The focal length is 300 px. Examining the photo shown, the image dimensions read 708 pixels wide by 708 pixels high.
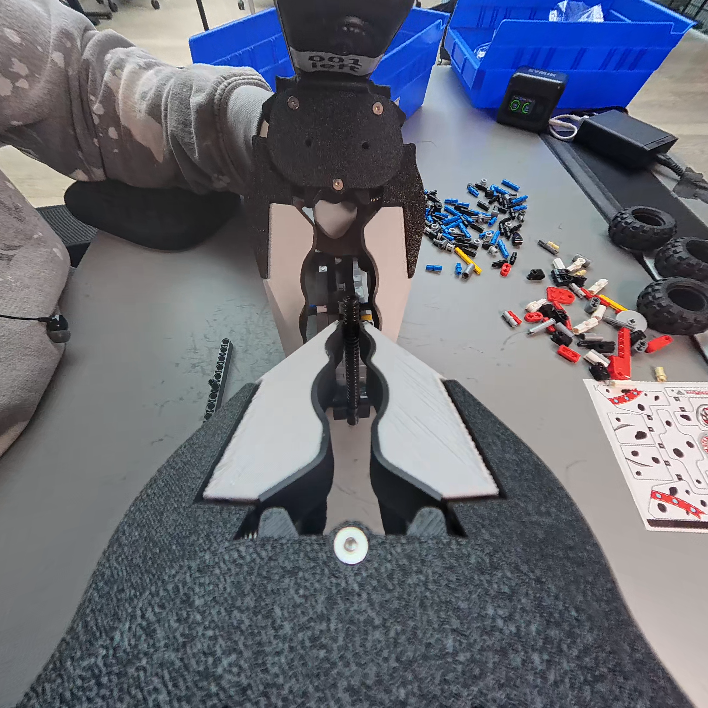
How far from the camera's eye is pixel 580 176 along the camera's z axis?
15.71 inches

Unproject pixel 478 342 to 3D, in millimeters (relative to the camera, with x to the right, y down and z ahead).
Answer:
(109, -11, 261)

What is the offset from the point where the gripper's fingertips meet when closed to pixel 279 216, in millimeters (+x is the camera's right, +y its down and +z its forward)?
(-41, -61, 11)

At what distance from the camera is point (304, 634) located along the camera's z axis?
0.138 ft

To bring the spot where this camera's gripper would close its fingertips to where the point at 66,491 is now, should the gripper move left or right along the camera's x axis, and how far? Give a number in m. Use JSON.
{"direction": "left", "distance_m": 0.187}

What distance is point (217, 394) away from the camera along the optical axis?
0.22 meters

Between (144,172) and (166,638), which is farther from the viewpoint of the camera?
(144,172)

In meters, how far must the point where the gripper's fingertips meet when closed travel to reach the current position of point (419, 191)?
0.09

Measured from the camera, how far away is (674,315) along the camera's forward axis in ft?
0.82

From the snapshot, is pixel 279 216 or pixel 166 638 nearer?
pixel 166 638

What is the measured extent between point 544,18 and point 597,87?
0.20 metres

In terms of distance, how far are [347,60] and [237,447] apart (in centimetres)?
15.8

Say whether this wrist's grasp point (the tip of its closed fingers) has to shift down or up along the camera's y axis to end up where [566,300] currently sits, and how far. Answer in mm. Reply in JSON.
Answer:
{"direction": "up", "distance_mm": 37}

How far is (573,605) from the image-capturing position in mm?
48

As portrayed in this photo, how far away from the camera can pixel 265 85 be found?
229 millimetres

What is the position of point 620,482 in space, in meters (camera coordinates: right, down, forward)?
(0.183, 0.088, 0.204)

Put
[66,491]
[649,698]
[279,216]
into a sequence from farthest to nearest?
1. [66,491]
2. [279,216]
3. [649,698]

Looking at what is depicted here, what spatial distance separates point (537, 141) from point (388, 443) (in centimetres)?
56.5

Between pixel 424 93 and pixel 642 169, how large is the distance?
0.34 metres

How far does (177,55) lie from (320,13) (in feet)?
11.75

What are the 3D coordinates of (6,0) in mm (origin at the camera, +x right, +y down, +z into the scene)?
(-251, -255, 215)

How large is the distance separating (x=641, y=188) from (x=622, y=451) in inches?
14.87

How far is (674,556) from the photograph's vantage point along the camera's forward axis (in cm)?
18.2

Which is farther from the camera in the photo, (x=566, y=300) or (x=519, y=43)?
(x=519, y=43)

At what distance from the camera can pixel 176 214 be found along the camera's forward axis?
308 mm

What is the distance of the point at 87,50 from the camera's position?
24.6 centimetres

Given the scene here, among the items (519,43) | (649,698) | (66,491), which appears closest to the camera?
(649,698)
